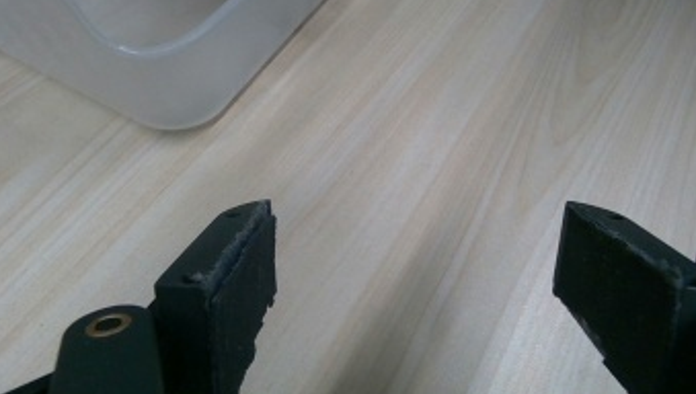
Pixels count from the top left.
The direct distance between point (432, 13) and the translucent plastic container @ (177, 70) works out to 13.6 cm.
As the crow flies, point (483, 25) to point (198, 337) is 21.3 cm.
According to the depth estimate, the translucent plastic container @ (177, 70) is 15.0 cm from the camera.
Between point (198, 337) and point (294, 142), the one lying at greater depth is point (294, 142).
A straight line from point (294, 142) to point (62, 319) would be 10.1 cm long.
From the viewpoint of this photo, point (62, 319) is 15.0 cm away.
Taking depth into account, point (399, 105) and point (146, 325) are 15.5 cm apart.
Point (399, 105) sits 19.8 cm from the camera.
